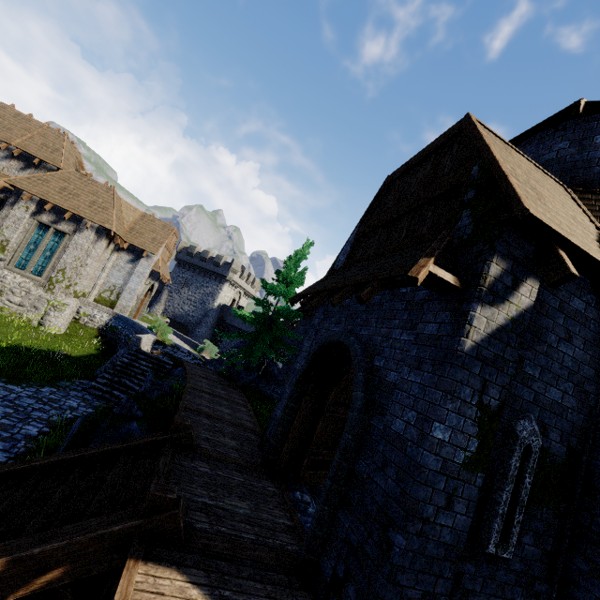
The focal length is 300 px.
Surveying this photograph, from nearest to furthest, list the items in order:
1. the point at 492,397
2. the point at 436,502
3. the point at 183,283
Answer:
the point at 436,502, the point at 492,397, the point at 183,283

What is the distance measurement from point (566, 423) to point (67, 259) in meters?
26.1

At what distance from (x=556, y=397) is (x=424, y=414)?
2371 mm

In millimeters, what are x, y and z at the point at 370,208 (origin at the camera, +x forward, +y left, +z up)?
(9344, -2205, 2847)

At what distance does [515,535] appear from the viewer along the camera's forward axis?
161 inches

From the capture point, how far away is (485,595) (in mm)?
4031

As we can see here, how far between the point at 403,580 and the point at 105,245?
83.9ft

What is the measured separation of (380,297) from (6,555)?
6.80 metres

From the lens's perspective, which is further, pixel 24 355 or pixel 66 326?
pixel 66 326

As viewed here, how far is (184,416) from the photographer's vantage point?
9.06 metres

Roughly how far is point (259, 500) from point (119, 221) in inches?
935

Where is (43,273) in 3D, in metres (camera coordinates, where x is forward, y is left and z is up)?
(20.39, 17.43, 1.82)

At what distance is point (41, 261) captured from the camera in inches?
805

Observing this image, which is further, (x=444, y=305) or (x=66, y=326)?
(x=66, y=326)

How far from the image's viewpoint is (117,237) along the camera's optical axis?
893 inches

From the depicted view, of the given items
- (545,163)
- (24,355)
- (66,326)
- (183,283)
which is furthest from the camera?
(183,283)

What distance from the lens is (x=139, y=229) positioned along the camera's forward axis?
25.2m

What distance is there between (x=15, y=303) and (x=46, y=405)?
43.9 ft

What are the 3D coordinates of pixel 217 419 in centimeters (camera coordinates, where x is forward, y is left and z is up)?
(1009, 276, -402)

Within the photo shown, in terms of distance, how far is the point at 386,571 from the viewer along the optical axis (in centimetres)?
345

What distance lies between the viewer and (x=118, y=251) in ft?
79.5

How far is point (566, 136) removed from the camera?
8094 mm

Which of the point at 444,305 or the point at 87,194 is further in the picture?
the point at 87,194
